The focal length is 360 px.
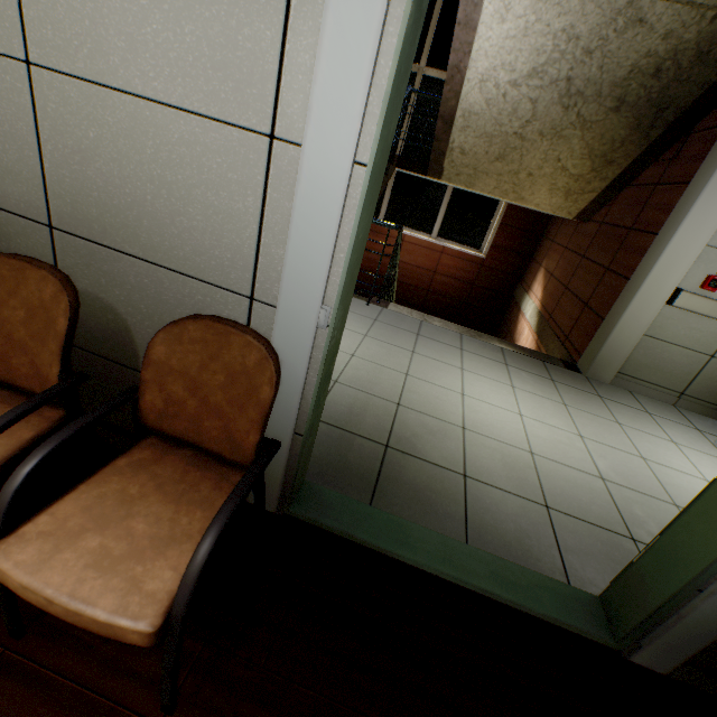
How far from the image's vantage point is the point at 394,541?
1.63 meters

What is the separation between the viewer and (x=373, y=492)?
1882 millimetres

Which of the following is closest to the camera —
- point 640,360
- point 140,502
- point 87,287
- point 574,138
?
point 140,502

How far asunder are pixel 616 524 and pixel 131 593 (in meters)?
2.48

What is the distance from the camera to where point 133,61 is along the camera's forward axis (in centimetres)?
102

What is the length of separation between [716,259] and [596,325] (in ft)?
3.90

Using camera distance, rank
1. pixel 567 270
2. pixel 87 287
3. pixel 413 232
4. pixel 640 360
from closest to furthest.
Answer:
pixel 87 287, pixel 640 360, pixel 567 270, pixel 413 232

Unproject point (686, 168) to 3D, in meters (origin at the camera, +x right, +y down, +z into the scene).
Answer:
(3.36, -1.95, 3.68)

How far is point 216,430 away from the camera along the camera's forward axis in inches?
46.3

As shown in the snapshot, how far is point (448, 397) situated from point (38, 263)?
2.60 meters

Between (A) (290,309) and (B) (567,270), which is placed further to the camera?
(B) (567,270)

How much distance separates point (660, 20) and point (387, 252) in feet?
20.8

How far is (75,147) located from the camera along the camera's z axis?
3.83ft

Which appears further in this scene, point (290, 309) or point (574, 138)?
point (574, 138)

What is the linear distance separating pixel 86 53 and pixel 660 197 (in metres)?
5.12

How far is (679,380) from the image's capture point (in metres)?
3.99

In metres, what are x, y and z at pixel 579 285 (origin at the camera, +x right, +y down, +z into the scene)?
(3.23, -1.07, 5.23)

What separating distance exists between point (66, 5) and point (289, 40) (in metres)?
0.67

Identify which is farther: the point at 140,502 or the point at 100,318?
the point at 100,318

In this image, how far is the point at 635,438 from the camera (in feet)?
10.4

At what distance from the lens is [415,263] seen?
29.7 feet

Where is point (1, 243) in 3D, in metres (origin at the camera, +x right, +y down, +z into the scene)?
(-1.40, -0.45, 1.41)

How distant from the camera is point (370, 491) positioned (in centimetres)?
188
